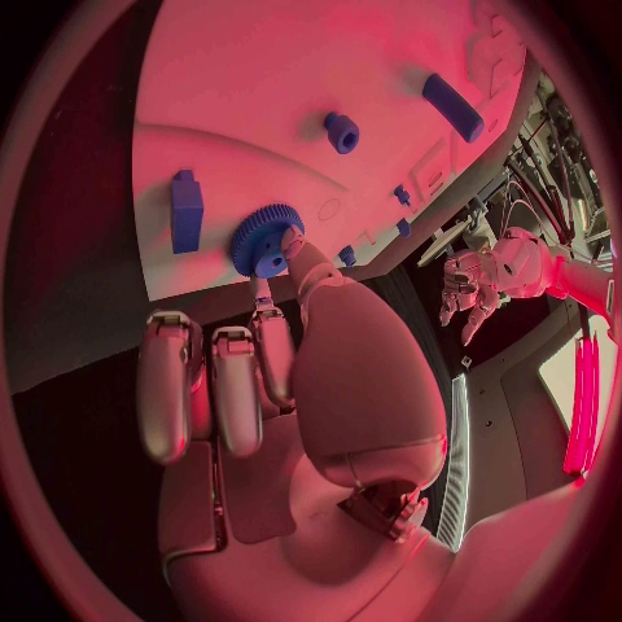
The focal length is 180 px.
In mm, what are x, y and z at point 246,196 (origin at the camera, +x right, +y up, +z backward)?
(-35, 55, -93)

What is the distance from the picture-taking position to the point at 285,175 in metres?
0.094

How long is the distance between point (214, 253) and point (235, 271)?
35 mm

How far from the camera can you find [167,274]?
0.101 meters

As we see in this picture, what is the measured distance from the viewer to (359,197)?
0.503ft

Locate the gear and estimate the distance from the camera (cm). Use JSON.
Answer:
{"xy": [266, 239], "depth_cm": 11.3}

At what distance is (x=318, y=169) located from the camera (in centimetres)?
8.8

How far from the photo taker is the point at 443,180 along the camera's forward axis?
185mm

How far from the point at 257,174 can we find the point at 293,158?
2.3cm

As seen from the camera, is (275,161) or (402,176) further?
(402,176)

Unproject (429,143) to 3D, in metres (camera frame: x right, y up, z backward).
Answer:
(0.124, 0.135, -0.117)

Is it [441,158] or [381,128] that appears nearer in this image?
[381,128]

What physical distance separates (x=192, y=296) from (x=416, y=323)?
215.8 cm

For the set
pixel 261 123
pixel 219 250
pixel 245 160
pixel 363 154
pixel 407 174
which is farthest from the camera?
pixel 407 174

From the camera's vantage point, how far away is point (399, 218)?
25.0 cm

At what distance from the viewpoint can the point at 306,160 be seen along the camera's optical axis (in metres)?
0.079

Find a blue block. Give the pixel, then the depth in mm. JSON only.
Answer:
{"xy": [187, 211], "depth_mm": 54}

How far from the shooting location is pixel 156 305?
117 mm

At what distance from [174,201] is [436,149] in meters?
0.227
